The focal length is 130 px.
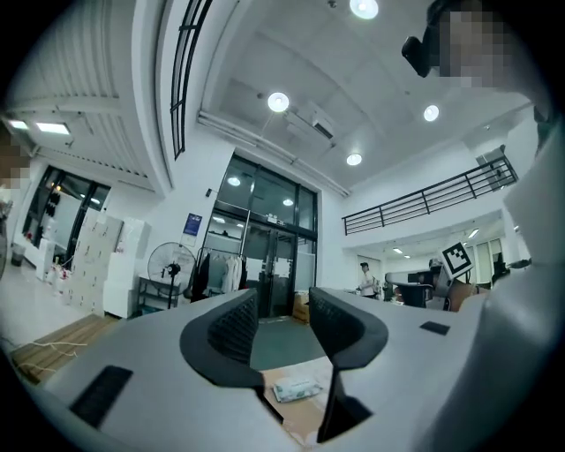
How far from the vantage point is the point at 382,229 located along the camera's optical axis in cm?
425.7

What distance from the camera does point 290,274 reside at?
13.617ft

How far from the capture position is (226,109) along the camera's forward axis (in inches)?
143.92

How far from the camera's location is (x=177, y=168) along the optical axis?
8.804ft

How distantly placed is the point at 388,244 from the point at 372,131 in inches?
175.65

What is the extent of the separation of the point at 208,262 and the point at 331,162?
6091mm

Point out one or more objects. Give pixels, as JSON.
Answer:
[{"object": "packet", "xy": [296, 388]}]

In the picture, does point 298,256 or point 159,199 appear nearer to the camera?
point 159,199

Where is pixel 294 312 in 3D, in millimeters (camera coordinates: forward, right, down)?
(3587, 375, 2650)

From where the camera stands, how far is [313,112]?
3.266 m

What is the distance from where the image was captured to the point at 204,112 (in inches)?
110.93

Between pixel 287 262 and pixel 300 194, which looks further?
pixel 300 194

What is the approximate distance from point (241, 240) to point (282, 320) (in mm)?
2525

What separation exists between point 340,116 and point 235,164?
4.063 metres

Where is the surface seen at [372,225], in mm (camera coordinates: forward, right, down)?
(4640, 3566, 48)

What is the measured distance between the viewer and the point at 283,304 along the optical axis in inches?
147.72

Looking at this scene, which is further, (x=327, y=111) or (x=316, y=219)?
(x=316, y=219)

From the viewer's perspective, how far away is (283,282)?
3958 mm
